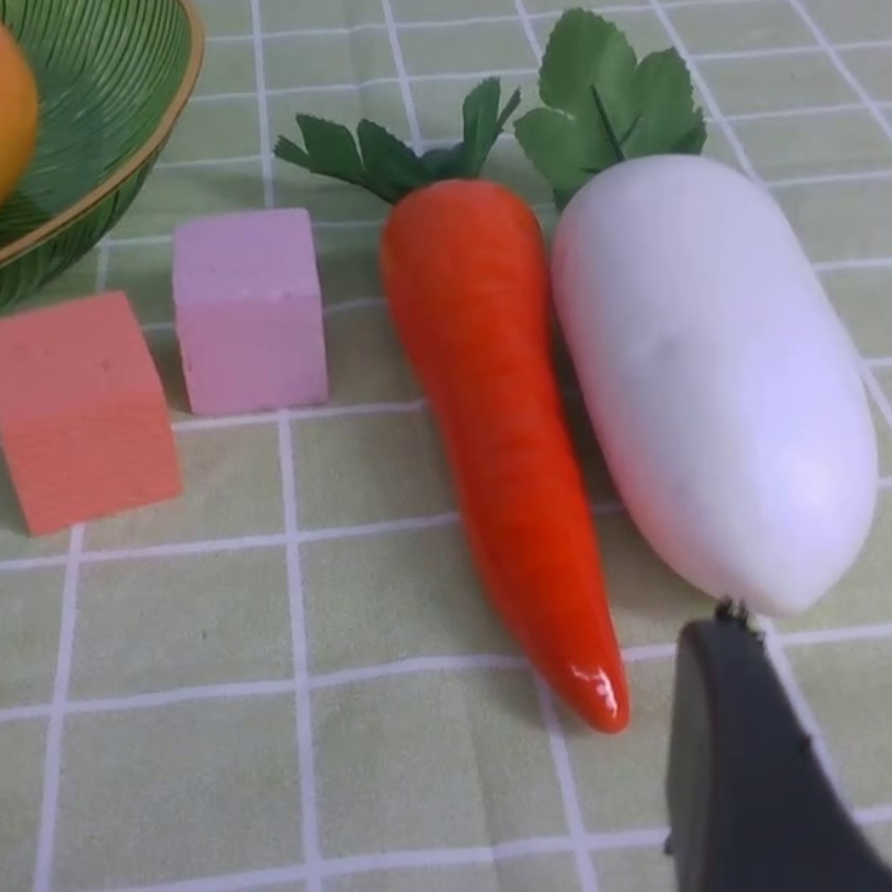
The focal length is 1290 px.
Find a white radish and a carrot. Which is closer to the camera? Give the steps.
White radish: at (710, 344), depth: about 28.0 cm
Carrot: at (463, 254), depth: about 32.9 cm
Depths: 28.0 < 32.9
Answer: white radish
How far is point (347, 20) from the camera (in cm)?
49.8
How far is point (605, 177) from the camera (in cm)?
32.7
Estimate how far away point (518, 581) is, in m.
0.276
